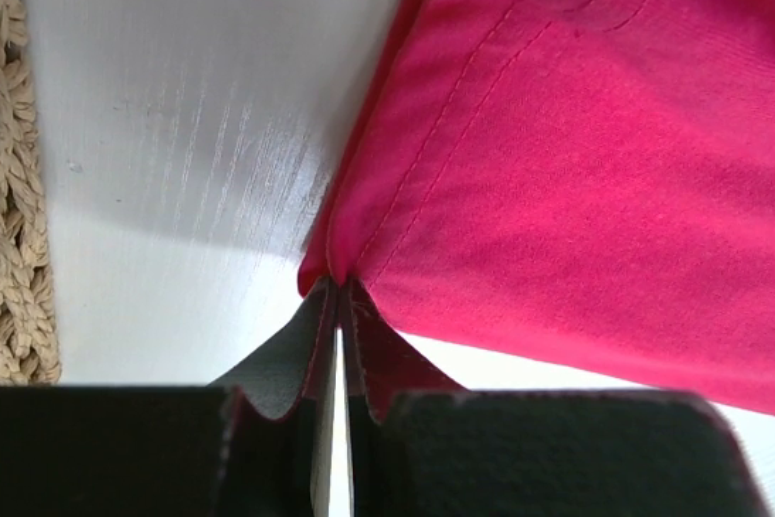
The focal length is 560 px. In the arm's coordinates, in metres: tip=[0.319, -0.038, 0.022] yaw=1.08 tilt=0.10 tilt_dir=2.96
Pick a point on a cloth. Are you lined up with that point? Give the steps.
Cloth: pixel (563, 189)
Spot straight below the gripper: (339, 268)
Offset right in the picture ≈ 0.051 m
Offset up in the picture ≈ 0.033 m
Picture right, in the arm's axes = (cos(yaw), sin(yaw)) = (cos(1.08), sin(1.08)) = (0.471, 0.882)
Picture up, in the arm's axes = (-sin(yaw), cos(yaw)) = (-0.882, 0.471)
Move = offset right * picture right + offset up * picture up = 0.051 * (0.471, 0.882) + 0.033 * (-0.882, 0.471) = (-0.005, 0.061) m
New position = tip + move = (0.319, -0.038) + (-0.005, 0.061) = (0.314, 0.023) m
Length of the move = sqrt((-0.005)^2 + 0.061^2) = 0.061 m
Lined up (within 0.02 m)? 0.061 >= 0.02, so no
